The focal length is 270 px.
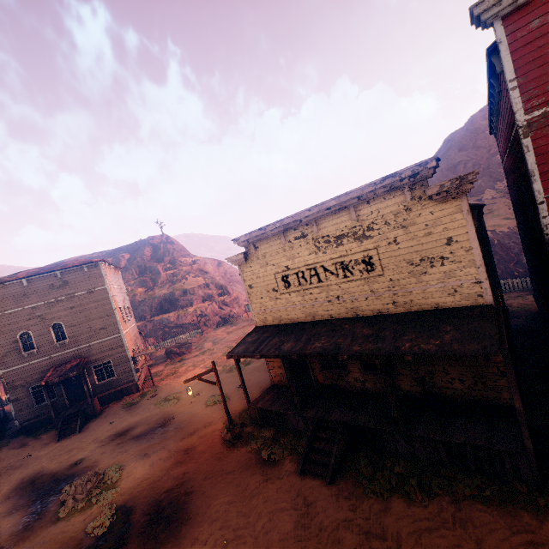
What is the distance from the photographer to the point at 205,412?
15914mm

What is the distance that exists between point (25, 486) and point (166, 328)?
26708 millimetres

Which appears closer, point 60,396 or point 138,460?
point 138,460

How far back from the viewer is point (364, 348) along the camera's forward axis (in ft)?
28.8

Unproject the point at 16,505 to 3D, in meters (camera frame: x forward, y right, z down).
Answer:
(12.08, -11.34, 10.17)

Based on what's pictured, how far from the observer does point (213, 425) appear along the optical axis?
14242 millimetres

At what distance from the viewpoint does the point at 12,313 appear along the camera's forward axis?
65.2 ft

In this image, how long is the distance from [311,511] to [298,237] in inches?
367

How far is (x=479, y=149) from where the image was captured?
43.0m

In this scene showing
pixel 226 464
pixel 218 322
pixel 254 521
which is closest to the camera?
pixel 254 521

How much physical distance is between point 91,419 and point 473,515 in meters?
22.5

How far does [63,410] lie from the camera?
20.5 metres

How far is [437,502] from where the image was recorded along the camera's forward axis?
723 centimetres

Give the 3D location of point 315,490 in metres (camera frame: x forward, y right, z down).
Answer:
(8.62, 1.28, 6.77)

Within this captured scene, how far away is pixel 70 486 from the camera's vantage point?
12305 mm

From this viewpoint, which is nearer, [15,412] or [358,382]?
[358,382]

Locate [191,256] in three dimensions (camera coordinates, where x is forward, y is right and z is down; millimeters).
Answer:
(64875, -19564, -4156)

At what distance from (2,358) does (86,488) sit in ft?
47.8

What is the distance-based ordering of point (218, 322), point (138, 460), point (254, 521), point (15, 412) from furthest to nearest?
1. point (218, 322)
2. point (15, 412)
3. point (138, 460)
4. point (254, 521)

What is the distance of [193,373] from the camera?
23375 millimetres

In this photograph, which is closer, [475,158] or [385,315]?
[385,315]

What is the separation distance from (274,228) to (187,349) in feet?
78.1

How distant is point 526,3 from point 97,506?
67.8 feet
